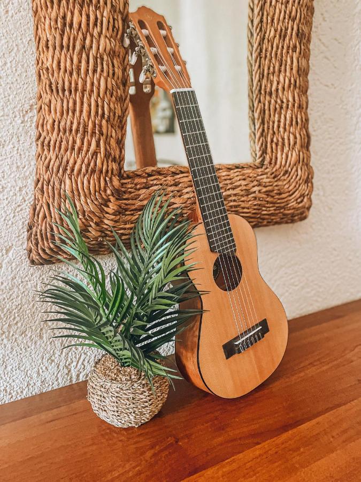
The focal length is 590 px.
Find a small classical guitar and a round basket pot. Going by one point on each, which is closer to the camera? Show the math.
Small classical guitar: at (221, 250), depth ≈ 101.6 cm
Round basket pot: at (124, 393), depth ≈ 92.4 cm
Depths: 92.4 < 101.6
Closer: round basket pot
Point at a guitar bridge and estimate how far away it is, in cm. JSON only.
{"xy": [246, 339], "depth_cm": 103.6}
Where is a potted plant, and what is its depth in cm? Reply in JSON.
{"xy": [126, 308], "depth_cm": 90.3}
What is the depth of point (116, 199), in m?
1.030
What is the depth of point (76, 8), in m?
0.949
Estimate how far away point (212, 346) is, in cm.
99.5
